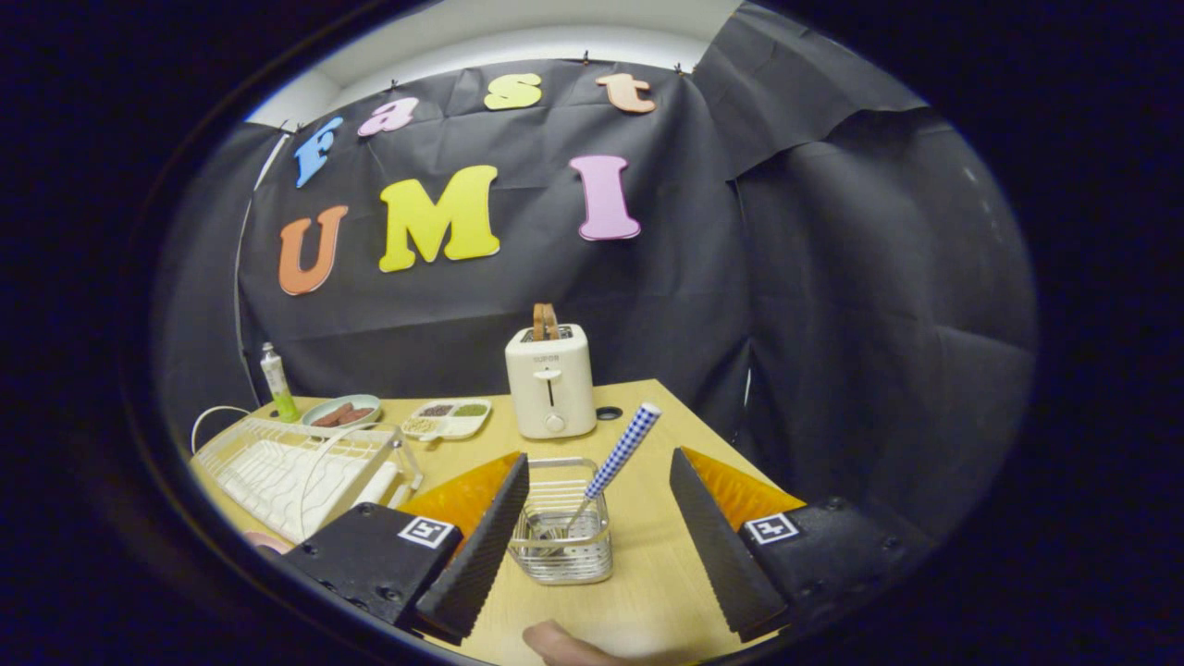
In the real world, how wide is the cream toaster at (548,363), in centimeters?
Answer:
roughly 12.1cm
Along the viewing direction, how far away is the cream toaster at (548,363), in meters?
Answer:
roughly 0.404m
